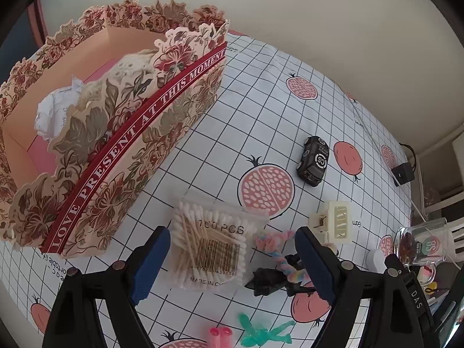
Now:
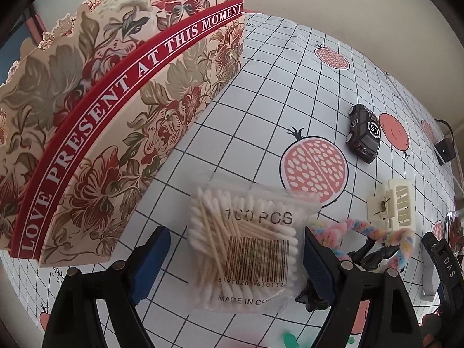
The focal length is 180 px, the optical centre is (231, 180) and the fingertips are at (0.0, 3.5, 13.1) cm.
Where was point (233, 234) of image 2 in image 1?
[203, 237]
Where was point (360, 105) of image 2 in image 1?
[314, 137]
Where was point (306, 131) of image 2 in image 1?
[263, 159]
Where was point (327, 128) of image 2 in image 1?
[281, 156]
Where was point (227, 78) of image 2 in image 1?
[204, 109]
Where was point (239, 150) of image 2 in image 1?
[208, 173]
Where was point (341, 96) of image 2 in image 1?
[301, 127]
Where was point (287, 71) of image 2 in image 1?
[256, 103]
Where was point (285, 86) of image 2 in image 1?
[252, 117]
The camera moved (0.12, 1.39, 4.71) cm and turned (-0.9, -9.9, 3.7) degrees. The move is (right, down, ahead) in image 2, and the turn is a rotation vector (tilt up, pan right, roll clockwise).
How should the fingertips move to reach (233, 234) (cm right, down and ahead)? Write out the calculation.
Same point in image 1: (203, 237)
Lens distortion: small
Corrected for the turn = (203, 237) rotated by (0.9, 9.9, -3.7) degrees = (238, 234)
Parallax in x = 238 - 233 = 5 px, too small to triangulate
Estimated depth: about 9.7 cm
Right of the camera = (x - centre x) * depth / focal length = (233 - 231) * 9.7 / 180 = 0.1 cm
Down from the camera = (y - centre y) * depth / focal length = (234 - 180) * 9.7 / 180 = 2.9 cm
From the fingertips = (right, down, depth) - fingertips = (0.1, 2.9, 9.7) - (0.0, 3.5, 13.1) = (0.1, -0.6, -3.4) cm
Would the fingertips close on that exact spot? maybe
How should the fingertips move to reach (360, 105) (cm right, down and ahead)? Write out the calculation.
Same point in image 1: (314, 137)
Lens distortion: too large to triangulate
Estimated depth: about 14.6 cm
Right of the camera: about 14.1 cm
Down from the camera: about -8.2 cm
From the fingertips = (right, down, depth) - fingertips = (14.1, -8.2, 14.6) - (0.0, 3.5, 13.1) = (14.1, -11.7, 1.5) cm
Would the fingertips close on that exact spot? no
